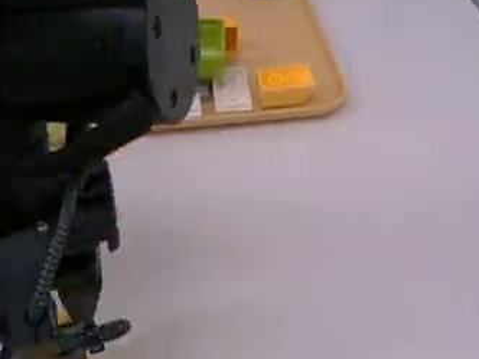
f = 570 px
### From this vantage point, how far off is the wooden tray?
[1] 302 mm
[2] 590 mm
[2]

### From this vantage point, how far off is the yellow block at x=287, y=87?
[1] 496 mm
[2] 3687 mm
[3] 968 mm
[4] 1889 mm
[1]

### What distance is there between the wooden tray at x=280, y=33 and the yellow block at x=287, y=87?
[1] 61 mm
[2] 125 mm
[2]

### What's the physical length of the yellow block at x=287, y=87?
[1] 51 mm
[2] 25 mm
[1]

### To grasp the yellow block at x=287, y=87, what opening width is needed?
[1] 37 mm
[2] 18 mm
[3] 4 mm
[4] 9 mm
[1]

